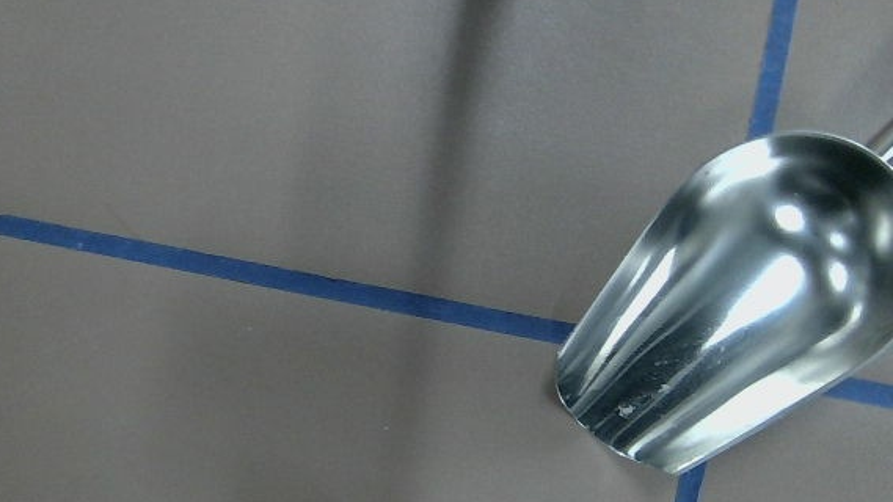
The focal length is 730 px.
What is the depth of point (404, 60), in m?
0.326
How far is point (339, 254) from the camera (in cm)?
32.6
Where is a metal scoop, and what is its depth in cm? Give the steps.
Pixel: (747, 300)
Edge pixels: (681, 188), (809, 395)
Size in pixels = sqrt((809 - 681)^2 + (395 - 188)^2) = 243 px
True size ≈ 9.4 cm
Depth = focal length * true size / size in pixels = 730 * 9.4 / 243 = 28.2 cm
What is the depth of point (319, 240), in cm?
32.7
